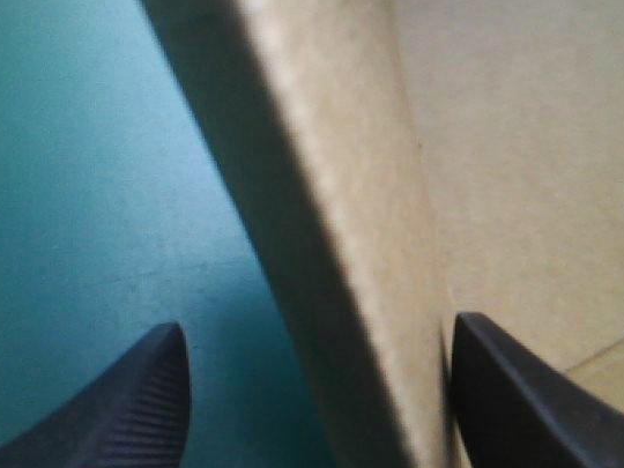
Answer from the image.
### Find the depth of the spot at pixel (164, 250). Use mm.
About 325mm from the camera.

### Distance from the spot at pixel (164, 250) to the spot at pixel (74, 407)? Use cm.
It's about 24.4cm.

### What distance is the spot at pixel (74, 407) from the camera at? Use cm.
It's 8.6cm away.

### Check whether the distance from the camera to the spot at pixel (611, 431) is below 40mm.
No

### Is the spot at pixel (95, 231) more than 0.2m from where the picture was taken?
Yes

